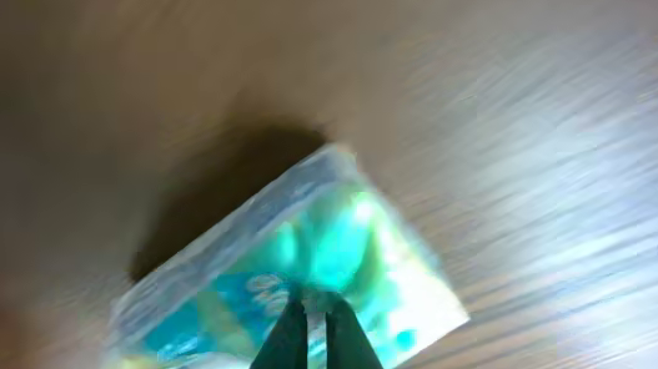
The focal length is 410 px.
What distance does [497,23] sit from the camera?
0.098 meters

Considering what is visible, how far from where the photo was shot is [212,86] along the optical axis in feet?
0.309

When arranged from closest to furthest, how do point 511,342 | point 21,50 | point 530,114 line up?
point 21,50 < point 530,114 < point 511,342

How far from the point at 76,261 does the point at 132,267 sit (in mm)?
15

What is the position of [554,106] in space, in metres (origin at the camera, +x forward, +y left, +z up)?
(0.109, -0.060, 0.021)

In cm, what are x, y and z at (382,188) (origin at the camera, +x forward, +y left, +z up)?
(11.2, -1.5, -0.1)

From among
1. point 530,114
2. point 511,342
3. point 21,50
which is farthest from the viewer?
point 511,342

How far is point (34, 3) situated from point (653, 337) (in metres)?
0.216

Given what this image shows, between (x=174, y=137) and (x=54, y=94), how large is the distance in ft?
0.092

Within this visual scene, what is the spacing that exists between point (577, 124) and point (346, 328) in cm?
8.5

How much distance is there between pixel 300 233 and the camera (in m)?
0.093

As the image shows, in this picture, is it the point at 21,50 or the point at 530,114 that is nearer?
the point at 21,50

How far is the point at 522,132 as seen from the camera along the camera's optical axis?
0.364ft

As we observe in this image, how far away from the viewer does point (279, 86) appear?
96 mm

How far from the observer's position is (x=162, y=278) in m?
0.107

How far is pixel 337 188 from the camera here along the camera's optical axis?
91 mm

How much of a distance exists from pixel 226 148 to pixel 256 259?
29 millimetres

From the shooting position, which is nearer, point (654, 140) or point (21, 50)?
point (21, 50)

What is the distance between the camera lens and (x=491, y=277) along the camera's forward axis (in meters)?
0.130

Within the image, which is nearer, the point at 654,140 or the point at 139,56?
the point at 139,56

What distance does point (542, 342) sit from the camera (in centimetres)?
14.6

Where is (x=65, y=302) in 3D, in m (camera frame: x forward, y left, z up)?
(0.112, 0.075, -0.034)
